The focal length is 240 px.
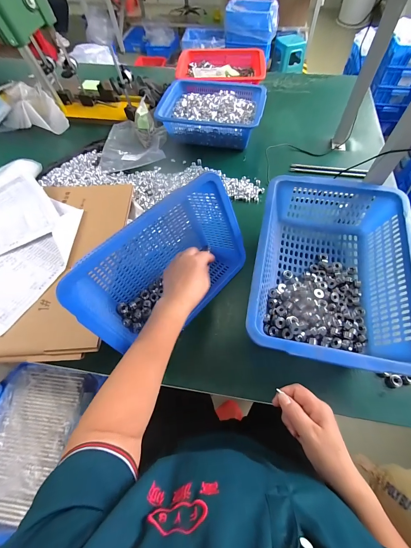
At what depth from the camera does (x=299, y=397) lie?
1.099 feet

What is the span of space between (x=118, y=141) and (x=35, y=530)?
855 millimetres

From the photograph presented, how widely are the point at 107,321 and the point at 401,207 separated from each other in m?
0.589

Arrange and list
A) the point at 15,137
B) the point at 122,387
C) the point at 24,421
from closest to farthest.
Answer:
1. the point at 122,387
2. the point at 24,421
3. the point at 15,137

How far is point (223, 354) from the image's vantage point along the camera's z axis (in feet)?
1.600

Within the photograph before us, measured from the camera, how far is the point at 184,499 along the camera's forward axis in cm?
22.6

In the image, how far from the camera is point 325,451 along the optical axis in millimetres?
291

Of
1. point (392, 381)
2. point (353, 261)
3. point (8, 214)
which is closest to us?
point (392, 381)

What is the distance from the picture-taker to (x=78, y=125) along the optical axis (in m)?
0.847

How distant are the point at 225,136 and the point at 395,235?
0.528 meters

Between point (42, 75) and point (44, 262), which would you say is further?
point (42, 75)

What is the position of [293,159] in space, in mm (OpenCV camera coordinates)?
(271, -351, 704)

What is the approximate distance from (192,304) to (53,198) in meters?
0.472

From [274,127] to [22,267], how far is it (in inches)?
32.90

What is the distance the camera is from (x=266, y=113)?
844 mm

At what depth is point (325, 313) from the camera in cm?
42.0

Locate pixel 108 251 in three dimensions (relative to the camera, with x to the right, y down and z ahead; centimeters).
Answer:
(-13.9, -3.4, 36.0)

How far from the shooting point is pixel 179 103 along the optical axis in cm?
77.2

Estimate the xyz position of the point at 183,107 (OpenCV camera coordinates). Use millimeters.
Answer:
(-65, -533, 760)

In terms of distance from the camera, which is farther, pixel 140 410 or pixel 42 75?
pixel 42 75

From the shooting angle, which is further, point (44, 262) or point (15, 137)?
point (15, 137)

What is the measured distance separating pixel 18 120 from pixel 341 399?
1.232 meters

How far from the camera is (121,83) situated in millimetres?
746
